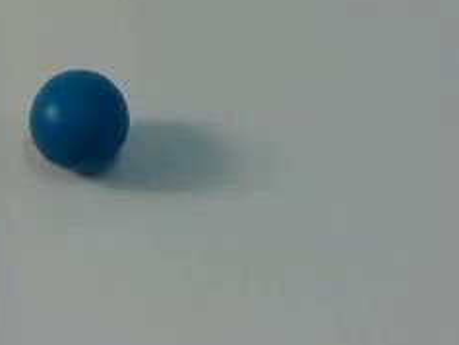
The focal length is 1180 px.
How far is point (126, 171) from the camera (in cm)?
49.5
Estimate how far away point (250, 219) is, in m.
0.48
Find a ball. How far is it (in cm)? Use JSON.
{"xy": [78, 119], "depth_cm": 46.7}
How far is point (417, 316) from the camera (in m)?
0.45
